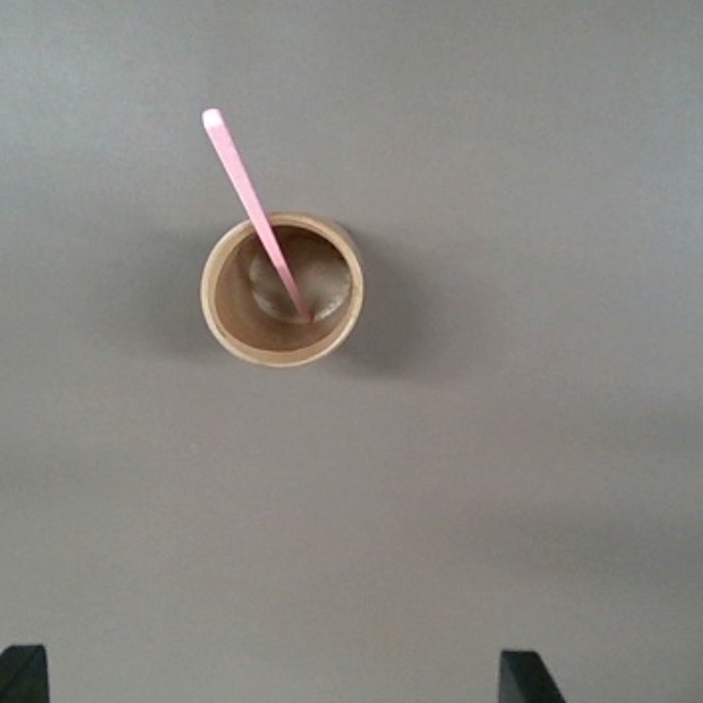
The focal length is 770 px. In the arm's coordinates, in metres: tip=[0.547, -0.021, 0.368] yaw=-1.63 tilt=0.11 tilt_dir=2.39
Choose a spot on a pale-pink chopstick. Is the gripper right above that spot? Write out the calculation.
Pale-pink chopstick: at (256, 214)
Spot straight below the gripper: (347, 369)
Gap right in the image ~ -0.038 m
Gap up in the image ~ 0.101 m
Image right, in the arm's axes = (cos(yaw), sin(yaw)) = (cos(-1.63), sin(-1.63)) = (-0.059, -0.998)
Image up, in the arm's axes = (-sin(yaw), cos(yaw)) = (0.998, -0.059)
Move = gap right * image right + gap up * image up = -0.038 * (-0.059, -0.998) + 0.101 * (0.998, -0.059) = (0.103, 0.032) m
New position = tip + move = (0.547, -0.021) + (0.103, 0.032) = (0.650, 0.011) m
Distance to move = sqrt(0.103**2 + 0.032**2) = 0.108 m
Lined up (within 0.02 m)? 0.108 >= 0.02, so no
